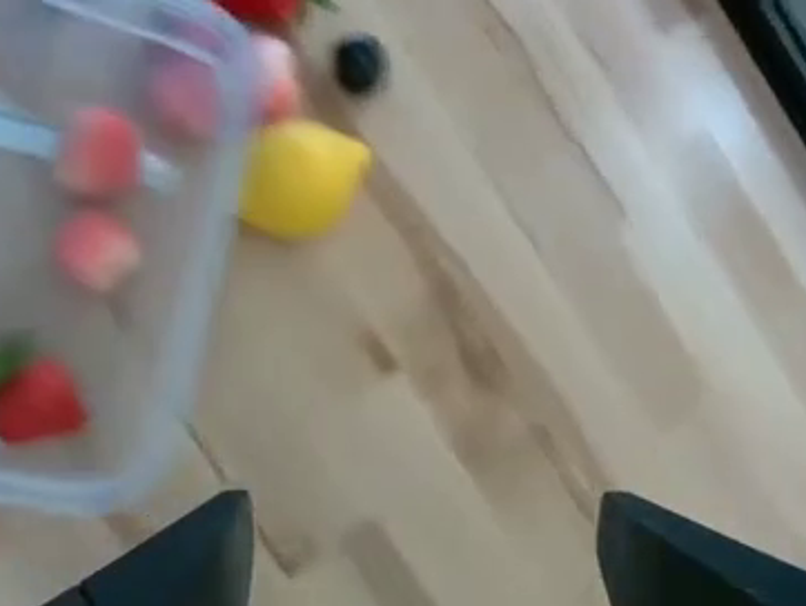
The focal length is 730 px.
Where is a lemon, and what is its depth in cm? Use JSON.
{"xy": [303, 181], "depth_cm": 27.4}
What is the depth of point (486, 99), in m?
0.341
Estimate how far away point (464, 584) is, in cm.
30.7
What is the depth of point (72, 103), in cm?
28.5
